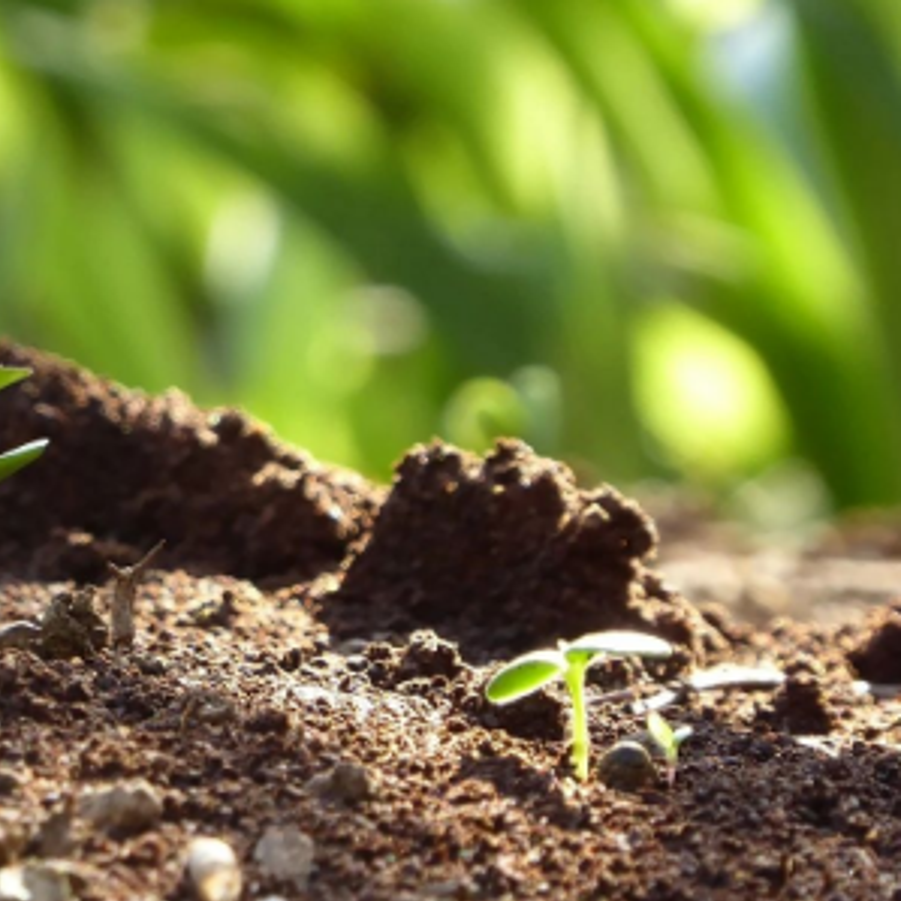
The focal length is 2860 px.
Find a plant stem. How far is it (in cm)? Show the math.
Pixel: (580, 715)
Opposite edges: (577, 658), (583, 781)
Apparent size = √((583 − 577)² + (781 − 658)²) = 123 px
Physical size ≈ 1.4 cm
Depth = focal length × physical size / apparent size = 2860 × 1.4 / 123 = 32.6 cm
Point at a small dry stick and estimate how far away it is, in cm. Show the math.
Pixel: (128, 598)
Opposite edges: (116, 646), (161, 540)
Apparent size = √((161 − 116)² + (646 − 540)²) = 115 px
Physical size ≈ 1.4 cm
Depth = focal length × physical size / apparent size = 2860 × 1.4 / 115 = 34.8 cm
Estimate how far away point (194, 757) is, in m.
0.32
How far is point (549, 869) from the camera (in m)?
0.31
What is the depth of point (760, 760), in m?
0.34
